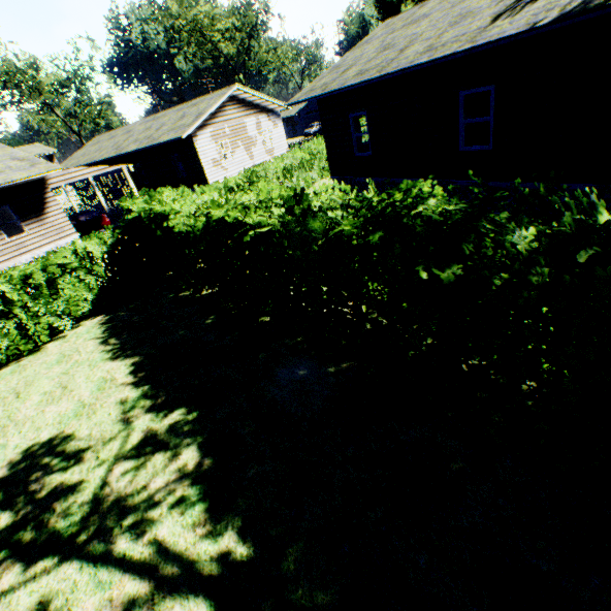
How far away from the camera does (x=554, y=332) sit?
289cm

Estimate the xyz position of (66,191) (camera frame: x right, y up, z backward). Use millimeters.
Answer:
(-19423, 9314, -26788)

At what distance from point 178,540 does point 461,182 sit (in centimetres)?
1148

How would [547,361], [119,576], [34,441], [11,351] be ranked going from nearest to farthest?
[547,361], [119,576], [34,441], [11,351]

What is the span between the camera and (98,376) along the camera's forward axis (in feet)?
25.7

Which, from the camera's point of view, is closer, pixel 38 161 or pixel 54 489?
pixel 54 489

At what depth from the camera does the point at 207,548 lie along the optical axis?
402cm

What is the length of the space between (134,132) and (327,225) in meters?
30.8

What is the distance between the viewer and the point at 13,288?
9197 millimetres

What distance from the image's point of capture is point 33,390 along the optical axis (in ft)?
26.2

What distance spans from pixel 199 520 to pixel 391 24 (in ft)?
62.0

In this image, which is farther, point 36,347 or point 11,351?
point 36,347

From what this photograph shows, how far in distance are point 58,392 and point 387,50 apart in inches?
570

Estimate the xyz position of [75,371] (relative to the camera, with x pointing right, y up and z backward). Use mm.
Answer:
(-5763, -1636, -8290)

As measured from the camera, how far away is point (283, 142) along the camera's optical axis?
96.4 ft

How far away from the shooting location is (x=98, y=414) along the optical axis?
21.8 feet

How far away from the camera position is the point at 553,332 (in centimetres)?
289

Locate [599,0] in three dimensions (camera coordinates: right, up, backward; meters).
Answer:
(5.19, 5.39, -5.82)

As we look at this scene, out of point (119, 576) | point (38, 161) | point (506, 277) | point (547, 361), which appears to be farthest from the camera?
point (38, 161)

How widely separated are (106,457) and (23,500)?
4.23ft

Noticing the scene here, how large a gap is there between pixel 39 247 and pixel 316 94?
648 inches

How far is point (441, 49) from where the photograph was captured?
8542mm

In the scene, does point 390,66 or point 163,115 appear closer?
point 390,66
